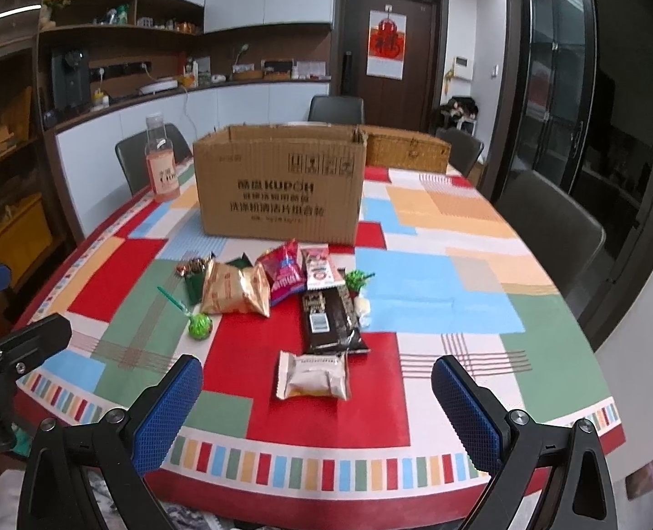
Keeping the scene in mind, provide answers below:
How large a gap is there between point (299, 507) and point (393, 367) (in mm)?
156

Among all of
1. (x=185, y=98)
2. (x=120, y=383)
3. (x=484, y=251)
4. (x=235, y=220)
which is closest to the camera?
(x=120, y=383)

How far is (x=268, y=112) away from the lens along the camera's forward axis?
194.8cm

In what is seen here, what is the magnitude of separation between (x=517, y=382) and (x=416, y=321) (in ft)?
0.46

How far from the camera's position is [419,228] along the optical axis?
1.547ft

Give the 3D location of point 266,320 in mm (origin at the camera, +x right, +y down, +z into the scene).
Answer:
(-64, 59, 292)

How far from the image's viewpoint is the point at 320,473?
16.9 cm

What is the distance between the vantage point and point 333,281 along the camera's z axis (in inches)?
11.76

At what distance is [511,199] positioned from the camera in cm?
64.9

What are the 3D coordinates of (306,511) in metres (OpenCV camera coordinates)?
(-0.013, 0.176, 0.143)

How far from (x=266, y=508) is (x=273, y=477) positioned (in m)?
0.03

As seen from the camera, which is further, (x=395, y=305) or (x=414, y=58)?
(x=414, y=58)

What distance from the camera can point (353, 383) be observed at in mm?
237

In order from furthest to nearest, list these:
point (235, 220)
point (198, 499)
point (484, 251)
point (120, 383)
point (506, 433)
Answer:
point (484, 251), point (235, 220), point (120, 383), point (198, 499), point (506, 433)

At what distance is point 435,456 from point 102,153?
1396 millimetres

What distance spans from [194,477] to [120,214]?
54.9 cm

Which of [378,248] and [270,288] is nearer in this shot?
[270,288]

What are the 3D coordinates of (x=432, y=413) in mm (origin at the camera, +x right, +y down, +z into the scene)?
(95, 131, 212)

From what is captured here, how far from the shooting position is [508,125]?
153.9cm

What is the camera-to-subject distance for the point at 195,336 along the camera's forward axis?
0.835 ft

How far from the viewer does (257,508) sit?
14.1cm

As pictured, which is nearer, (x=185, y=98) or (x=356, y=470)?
(x=356, y=470)
